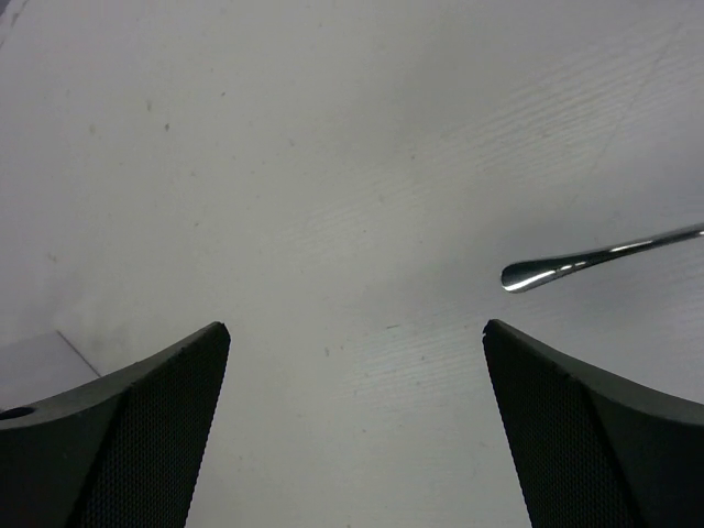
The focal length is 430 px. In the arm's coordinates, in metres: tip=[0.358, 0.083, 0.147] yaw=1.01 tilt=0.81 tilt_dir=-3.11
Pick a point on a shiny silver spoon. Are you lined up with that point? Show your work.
Shiny silver spoon: at (526, 275)
Spot straight below the gripper: (471, 256)
Gap right in the image ≈ 0.032 m
Gap up in the image ≈ -0.008 m
Image right, in the arm's axes = (cos(yaw), sin(yaw)) = (cos(1.01), sin(1.01)) = (0.532, 0.847)
Image up, in the arm's axes = (-sin(yaw), cos(yaw)) = (-0.847, 0.532)
Move = gap right * image right + gap up * image up = 0.032 * (0.532, 0.847) + (-0.008) * (-0.847, 0.532) = (0.024, 0.023) m
Goal = tip + move = (0.358, 0.083) + (0.024, 0.023) = (0.382, 0.106) m
Distance to move = sqrt(0.024^2 + 0.023^2) = 0.033 m
Lined up (within 0.02 m)? 0.033 >= 0.02, so no
